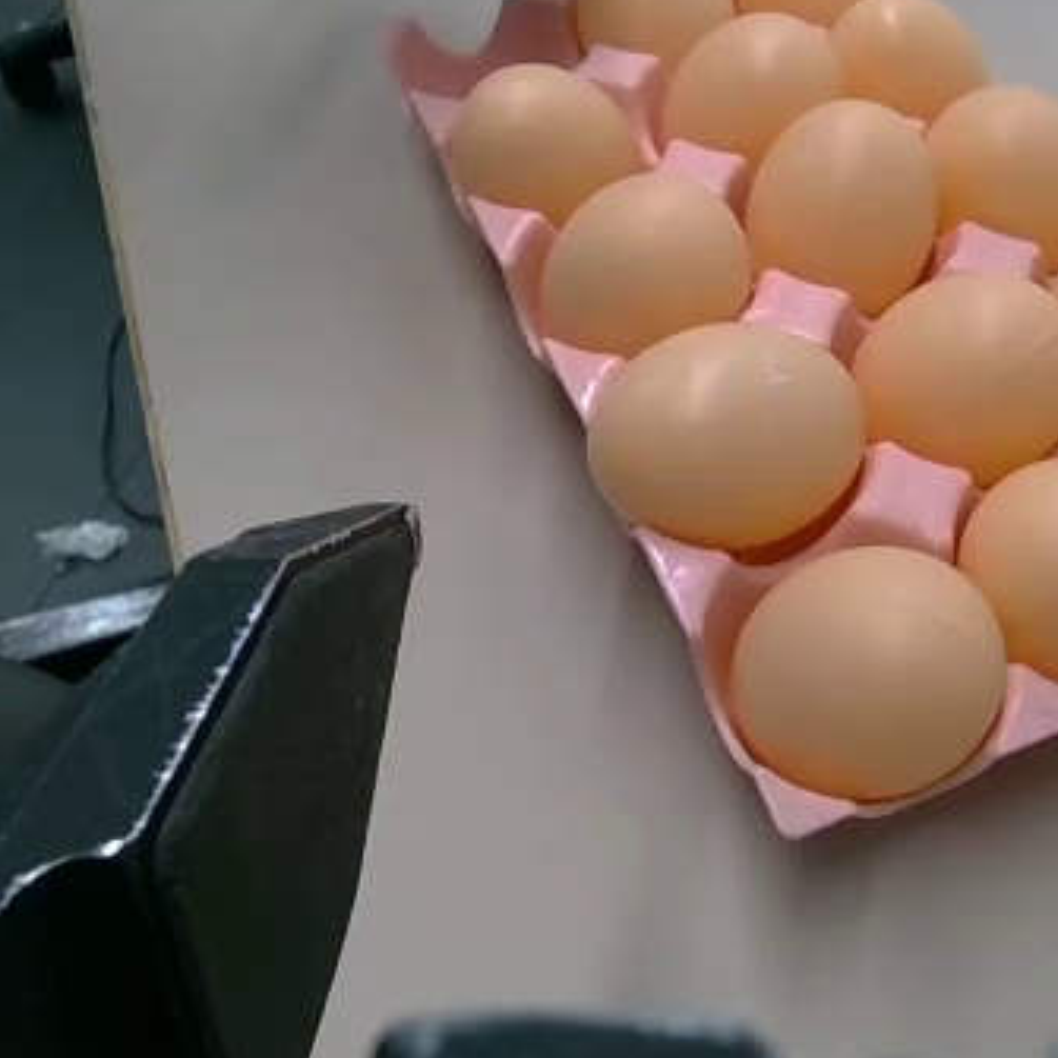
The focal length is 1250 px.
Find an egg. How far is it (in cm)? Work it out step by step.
Pixel: (866, 667)
Opposite edges: (731, 674), (1005, 674)
Span in pixels = 1005 − 731 = 274 px
Actual span ≈ 4.3 cm
Depth = focal length × actual span / span in pixels = 1250 × 4.3 / 274 = 19.6 cm
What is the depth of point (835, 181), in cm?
25.5
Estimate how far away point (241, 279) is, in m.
0.29
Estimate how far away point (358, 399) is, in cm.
27.2
